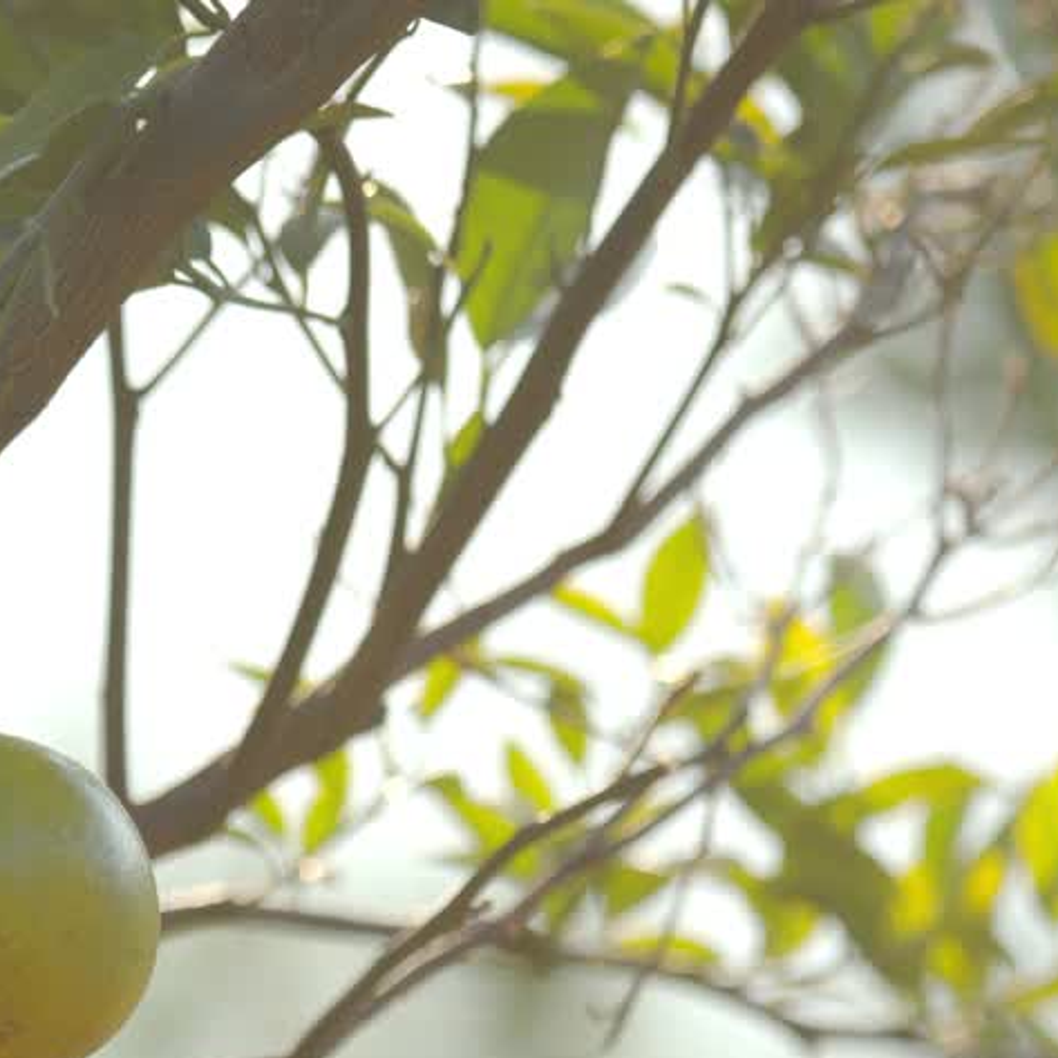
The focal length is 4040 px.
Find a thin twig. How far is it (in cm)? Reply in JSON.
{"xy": [341, 475], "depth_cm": 67.6}
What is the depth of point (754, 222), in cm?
77.3
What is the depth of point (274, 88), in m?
0.572
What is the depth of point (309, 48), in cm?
57.9
